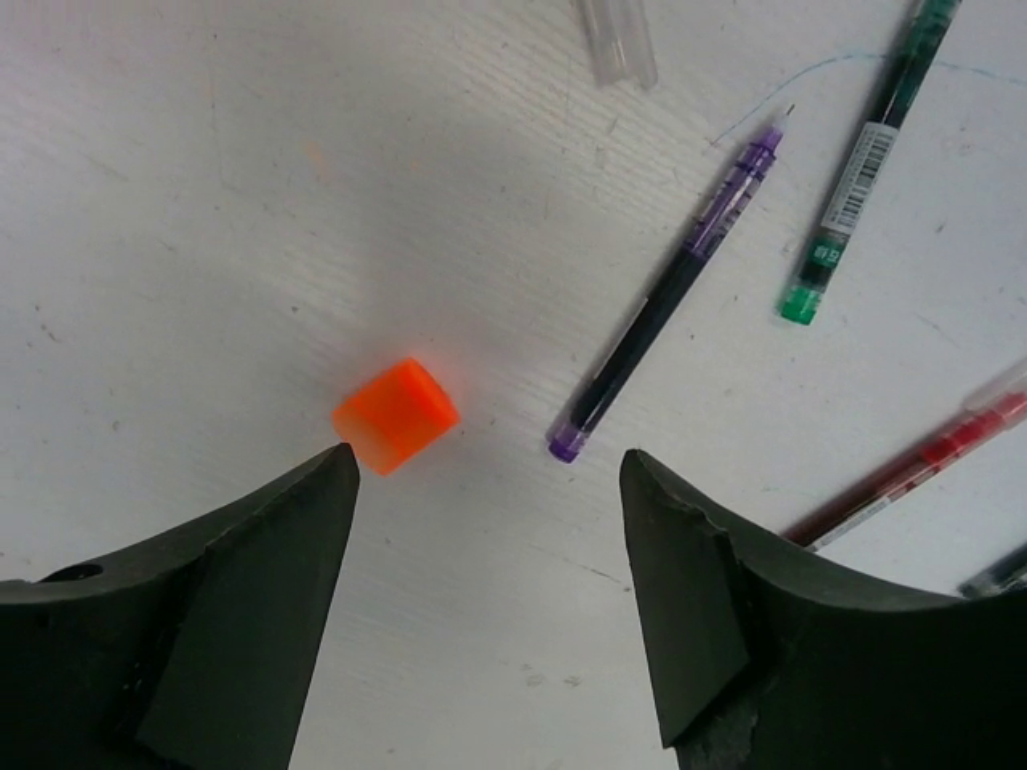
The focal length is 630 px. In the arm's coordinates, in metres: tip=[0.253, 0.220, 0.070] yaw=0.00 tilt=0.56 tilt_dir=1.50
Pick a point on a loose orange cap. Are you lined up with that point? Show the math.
Loose orange cap: at (397, 414)
Spot straight below the gripper: (487, 388)
Gap right in the picture ≈ -0.028 m
Gap up in the picture ≈ -0.005 m
Picture right, in the arm's axes = (cos(yaw), sin(yaw)) = (cos(0.00), sin(0.00)) = (1.000, 0.000)
Picture up, in the arm's axes = (-sin(yaw), cos(yaw)) = (0.000, 1.000)
Move = gap right × picture right + gap up × picture up = -0.028 × (1.000, 0.000) + (-0.005) × (0.000, 1.000) = (-0.028, -0.005) m
Target = tip + move = (0.253, 0.220) + (-0.028, -0.005) = (0.225, 0.215) m
Distance to move = √((-0.028)² + (-0.005)²) = 0.028 m
Lined up (within 0.02 m)? 0.028 ≥ 0.02, so no
